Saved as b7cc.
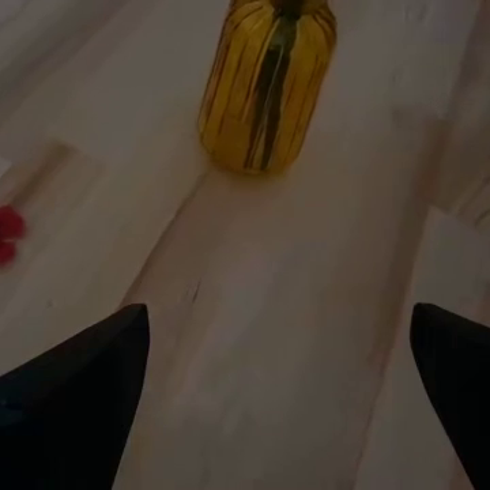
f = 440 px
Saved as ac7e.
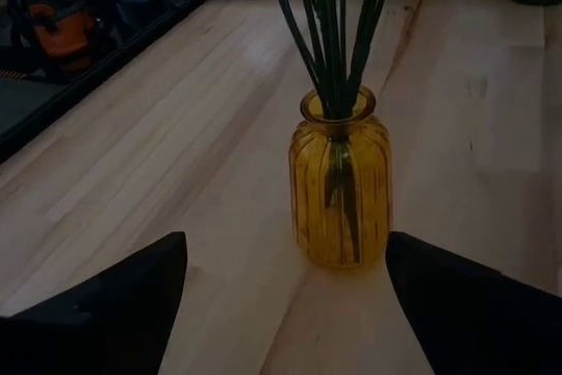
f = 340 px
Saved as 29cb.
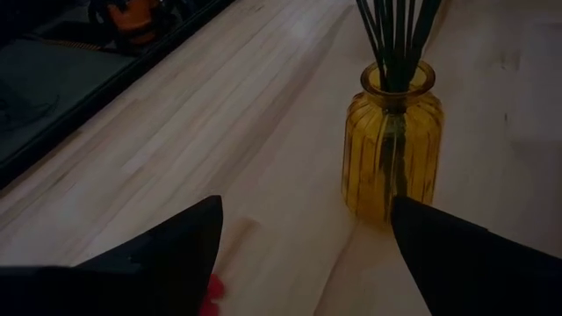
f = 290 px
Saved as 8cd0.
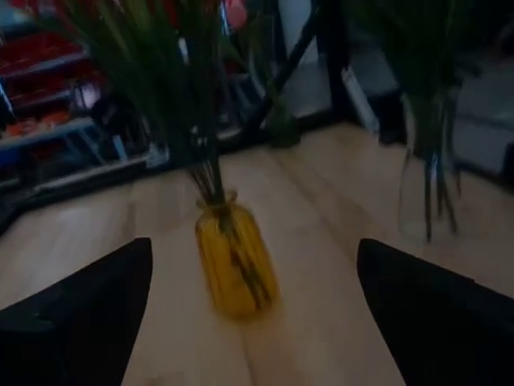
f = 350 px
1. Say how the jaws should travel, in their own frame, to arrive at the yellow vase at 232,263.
Left 0.8cm, down 10.4cm and forward 17.0cm
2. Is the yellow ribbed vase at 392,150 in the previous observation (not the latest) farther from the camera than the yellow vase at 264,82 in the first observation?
No
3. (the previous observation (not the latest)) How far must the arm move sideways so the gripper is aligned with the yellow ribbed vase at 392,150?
Right 5.4cm
